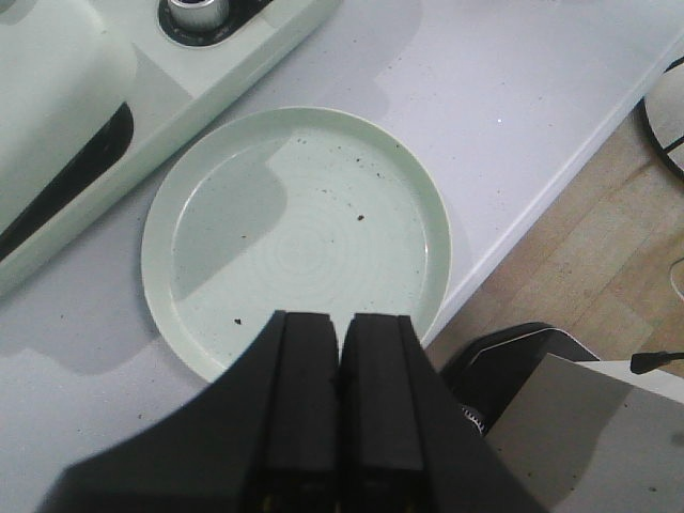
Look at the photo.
Q: Let me know the depth of the surface at (176, 108).
[1] 47.4 centimetres [2] 29.6 centimetres
A: 2
Q: Need depth of the surface at (310, 262) from the camera.
[1] 334.0 centimetres [2] 32.6 centimetres [3] 153.7 centimetres [4] 70.8 centimetres
A: 2
Q: In terms of distance from the camera, does the surface at (664, 186) exceed the surface at (183, 282)?
[1] Yes [2] No
A: 1
Q: Compare the depth of the surface at (125, 362) and the surface at (641, 429). Which is farther?
[1] the surface at (641, 429) [2] the surface at (125, 362)
A: 1
Q: Depth of the surface at (268, 359) from the viewer?
[1] 4.4 centimetres [2] 9.2 centimetres [3] 19.3 centimetres
A: 2
